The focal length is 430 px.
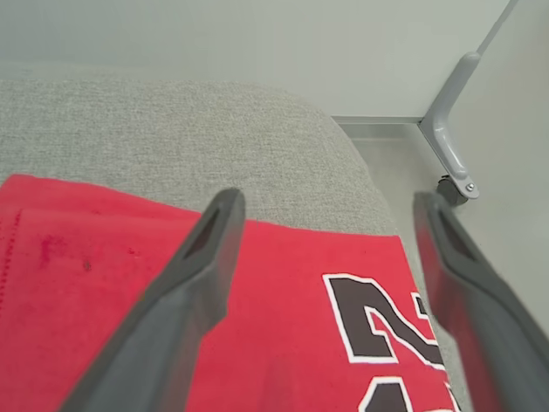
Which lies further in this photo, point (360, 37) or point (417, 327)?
point (360, 37)

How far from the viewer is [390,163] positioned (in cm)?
91.2

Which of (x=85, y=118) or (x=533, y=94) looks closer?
(x=85, y=118)

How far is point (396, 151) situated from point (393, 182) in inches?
4.15

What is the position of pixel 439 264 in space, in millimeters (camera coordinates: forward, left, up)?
(83, -32, -12)

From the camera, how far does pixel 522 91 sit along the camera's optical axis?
1.249 meters

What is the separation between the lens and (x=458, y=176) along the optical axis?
2.727 ft

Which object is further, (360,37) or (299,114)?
(360,37)

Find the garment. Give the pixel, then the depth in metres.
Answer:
[52, 334], 0.153 metres

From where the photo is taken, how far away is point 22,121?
0.241 meters

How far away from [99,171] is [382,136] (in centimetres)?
81.5

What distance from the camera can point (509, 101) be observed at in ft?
3.864

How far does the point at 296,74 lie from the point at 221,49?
13.4cm

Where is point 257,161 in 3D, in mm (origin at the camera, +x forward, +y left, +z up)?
(276, 10, 29)

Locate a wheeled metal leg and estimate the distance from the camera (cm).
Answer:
(452, 152), 84.4 cm

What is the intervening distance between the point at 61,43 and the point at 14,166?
406 mm

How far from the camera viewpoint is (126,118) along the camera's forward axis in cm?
26.7

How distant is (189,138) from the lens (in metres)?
0.270

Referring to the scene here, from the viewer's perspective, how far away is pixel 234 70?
25.45 inches
